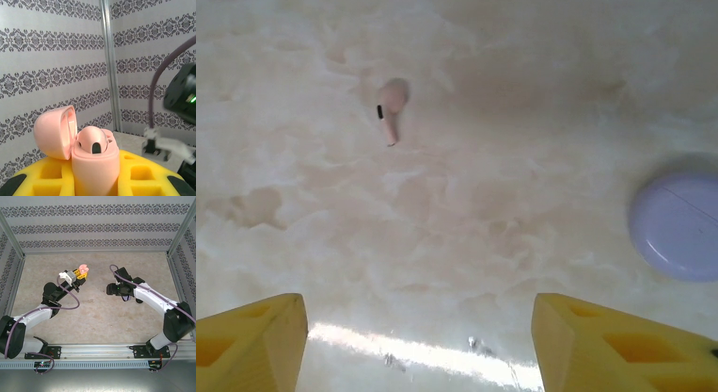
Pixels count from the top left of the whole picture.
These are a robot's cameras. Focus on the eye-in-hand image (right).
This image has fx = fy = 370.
[INFO] side shift to align with the round purple disc seen at [679, 227]: right: 11 centimeters
[INFO] gripper advance needed to reach the round purple disc seen at [679, 227]: 6 centimeters
